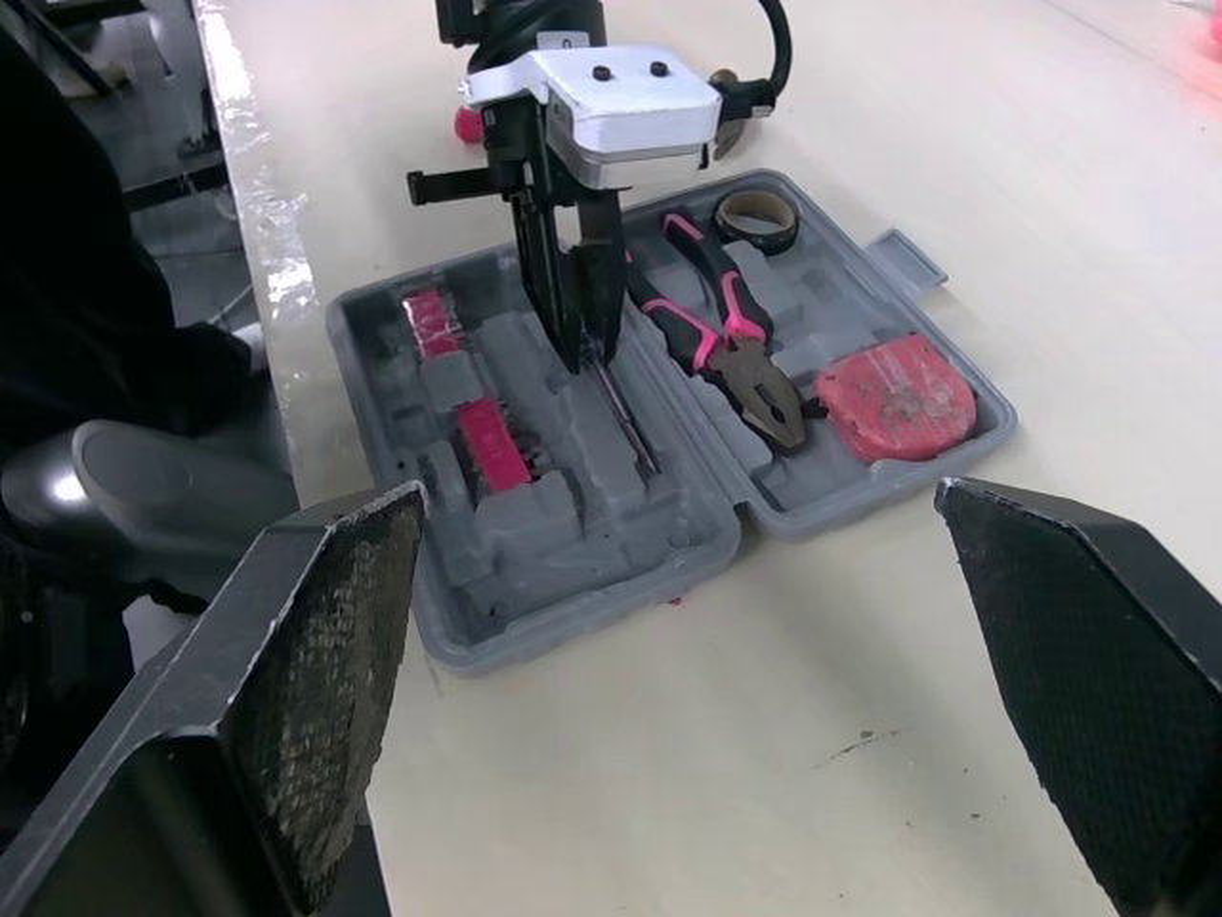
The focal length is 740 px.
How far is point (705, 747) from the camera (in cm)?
24.2
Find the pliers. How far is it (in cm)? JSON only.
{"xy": [728, 358], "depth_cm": 31.7}
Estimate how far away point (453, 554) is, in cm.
27.7
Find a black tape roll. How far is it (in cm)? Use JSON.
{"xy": [745, 211], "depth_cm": 38.0}
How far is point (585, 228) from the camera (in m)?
0.294
